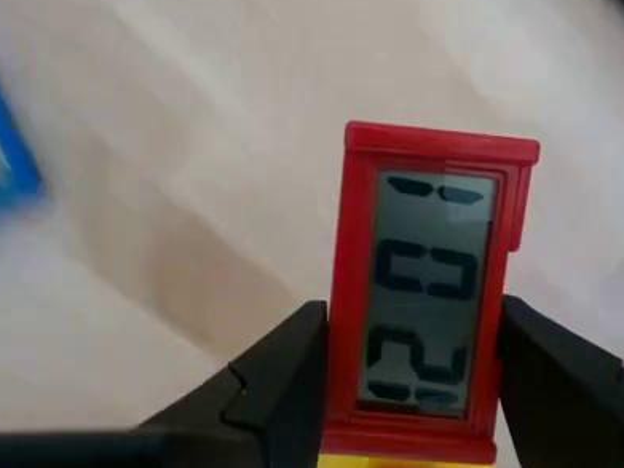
- closest between the surface at (522, 117) and the grey display @ (436, 294): The grey display @ (436, 294)
- the grey display @ (436, 294) → the surface at (522, 117) length: 21.5 centimetres
- depth to the surface at (114, 91): 23.7 centimetres
- the surface at (434, 104) camera depth: 26.3 centimetres
- distance camera to the surface at (3, 278): 23.6 centimetres
- the surface at (361, 3)–the surface at (312, 256) distance: 12.6 centimetres
